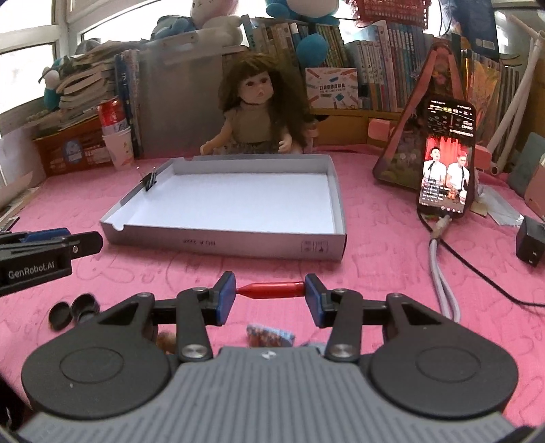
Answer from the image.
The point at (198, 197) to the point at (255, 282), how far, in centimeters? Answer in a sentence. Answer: The distance separating the point at (198, 197) and the point at (255, 282) is roughly 20 cm.
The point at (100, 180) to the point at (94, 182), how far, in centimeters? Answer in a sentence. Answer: The distance separating the point at (100, 180) and the point at (94, 182) is roughly 2 cm.
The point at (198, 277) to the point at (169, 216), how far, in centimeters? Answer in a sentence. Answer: The distance separating the point at (198, 277) and the point at (169, 216) is roughly 14 cm.
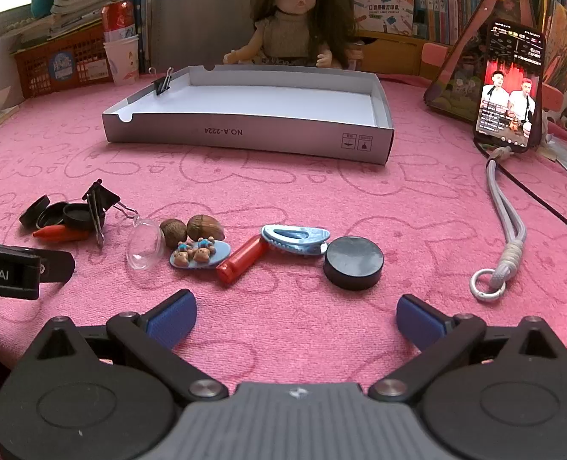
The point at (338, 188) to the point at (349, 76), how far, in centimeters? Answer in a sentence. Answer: The distance separating the point at (338, 188) and the point at (349, 76) is roughly 27 cm.
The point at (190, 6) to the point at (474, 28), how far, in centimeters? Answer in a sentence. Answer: The distance separating the point at (190, 6) and the point at (474, 28) is roughly 53 cm.
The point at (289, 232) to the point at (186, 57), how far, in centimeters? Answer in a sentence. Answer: The distance separating the point at (289, 232) and the point at (186, 57) is roughly 56 cm.
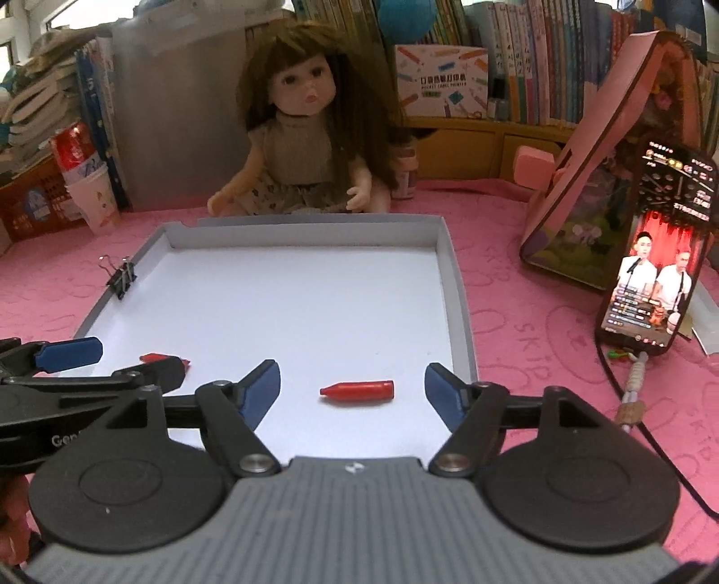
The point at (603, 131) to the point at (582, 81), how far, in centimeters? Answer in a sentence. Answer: The distance separating the point at (603, 131) and the point at (582, 81) is roughly 28 cm.
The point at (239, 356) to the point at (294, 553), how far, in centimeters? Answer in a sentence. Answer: The distance separating the point at (239, 356) and the point at (294, 553) is roughly 21 cm.
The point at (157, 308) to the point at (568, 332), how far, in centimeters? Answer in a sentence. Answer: The distance separating the point at (157, 308) and the point at (568, 332) is roughly 36 cm.
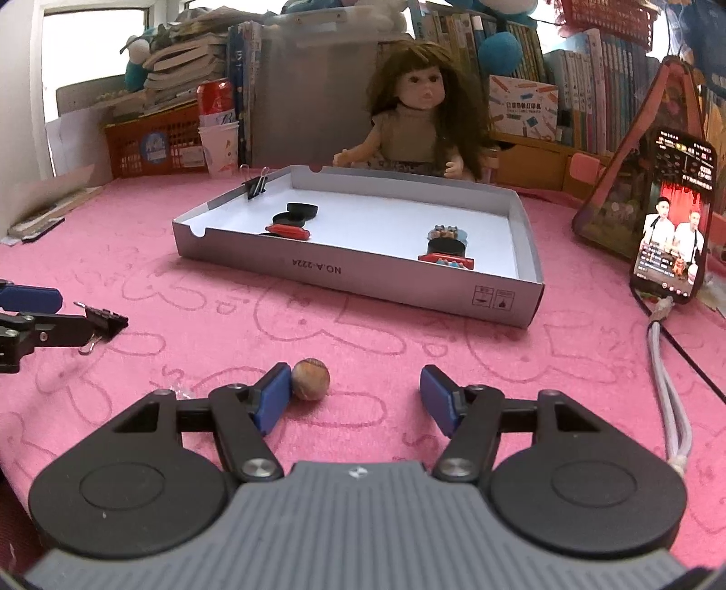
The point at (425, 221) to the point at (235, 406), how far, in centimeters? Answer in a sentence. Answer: The distance separating the point at (425, 221) and the point at (235, 406) is roughly 31 cm.
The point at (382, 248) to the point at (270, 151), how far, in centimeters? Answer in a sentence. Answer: The distance separating the point at (382, 248) and the point at (270, 151) is roughly 40 cm.
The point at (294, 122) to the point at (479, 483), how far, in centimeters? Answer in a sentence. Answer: The distance separating the point at (294, 122) and the point at (479, 483) is roughly 62 cm.
